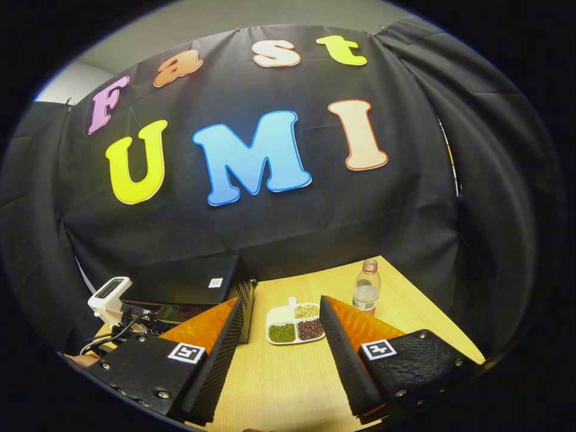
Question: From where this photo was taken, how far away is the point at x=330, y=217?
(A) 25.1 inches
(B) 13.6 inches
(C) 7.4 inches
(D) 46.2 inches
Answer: A

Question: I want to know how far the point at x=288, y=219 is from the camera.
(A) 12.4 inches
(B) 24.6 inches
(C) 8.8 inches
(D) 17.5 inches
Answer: B

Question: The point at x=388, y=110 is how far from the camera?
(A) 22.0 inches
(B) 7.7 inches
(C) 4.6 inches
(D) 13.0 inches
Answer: A

